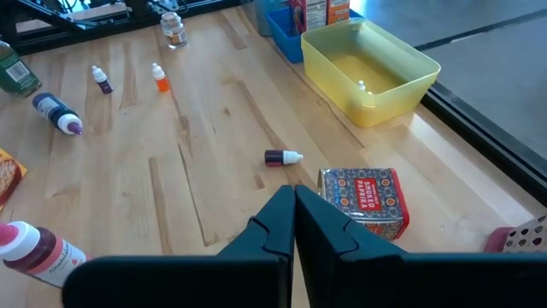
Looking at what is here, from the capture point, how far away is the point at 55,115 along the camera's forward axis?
40.6 cm

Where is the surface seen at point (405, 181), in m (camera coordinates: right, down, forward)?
(0.163, 0.033, 0.337)

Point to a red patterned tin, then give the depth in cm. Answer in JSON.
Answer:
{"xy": [363, 198], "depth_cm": 27.5}

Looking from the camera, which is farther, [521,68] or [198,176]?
[521,68]

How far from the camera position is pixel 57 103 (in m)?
0.418

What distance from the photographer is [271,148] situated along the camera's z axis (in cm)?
38.3

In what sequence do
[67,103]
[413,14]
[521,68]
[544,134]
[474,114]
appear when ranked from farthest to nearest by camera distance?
[413,14]
[521,68]
[544,134]
[67,103]
[474,114]

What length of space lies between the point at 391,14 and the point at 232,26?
2174 mm

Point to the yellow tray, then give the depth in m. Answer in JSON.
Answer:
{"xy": [375, 73], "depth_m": 0.473}

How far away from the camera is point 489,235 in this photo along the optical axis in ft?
0.948

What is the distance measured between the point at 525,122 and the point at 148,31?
182.6 cm

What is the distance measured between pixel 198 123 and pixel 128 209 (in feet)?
0.513

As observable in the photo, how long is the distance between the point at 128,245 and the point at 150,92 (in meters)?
0.274

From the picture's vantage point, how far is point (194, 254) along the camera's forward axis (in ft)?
0.967

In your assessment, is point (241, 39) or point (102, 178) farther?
point (241, 39)

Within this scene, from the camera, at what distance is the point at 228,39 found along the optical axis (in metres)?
0.579

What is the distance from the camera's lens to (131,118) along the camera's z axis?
1.439 feet

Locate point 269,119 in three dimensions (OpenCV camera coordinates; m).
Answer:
(-0.002, -0.053, 0.419)

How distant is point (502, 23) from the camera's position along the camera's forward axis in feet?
6.884
